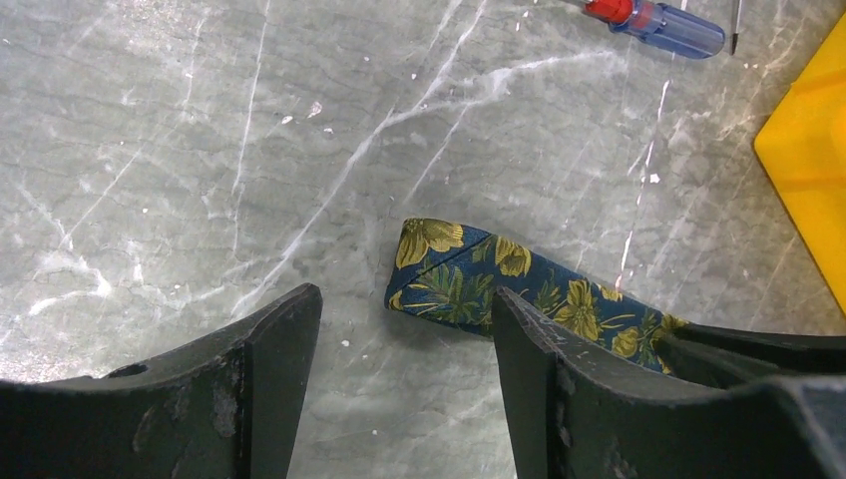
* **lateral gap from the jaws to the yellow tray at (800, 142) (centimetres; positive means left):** -24.5
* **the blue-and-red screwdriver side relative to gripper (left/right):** right
